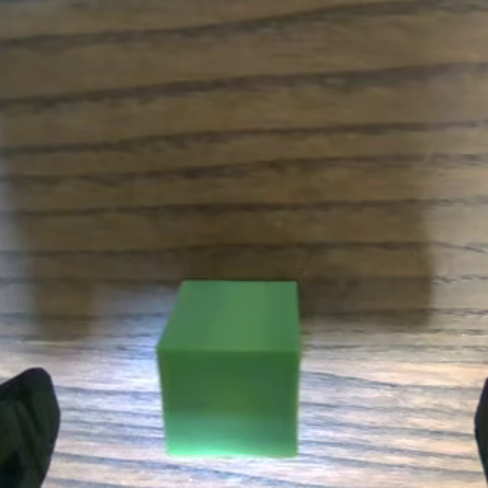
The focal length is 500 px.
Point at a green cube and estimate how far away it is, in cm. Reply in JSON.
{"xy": [230, 367], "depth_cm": 9.1}
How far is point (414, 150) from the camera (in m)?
0.10
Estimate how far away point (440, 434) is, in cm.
13.1
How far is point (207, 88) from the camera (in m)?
0.10
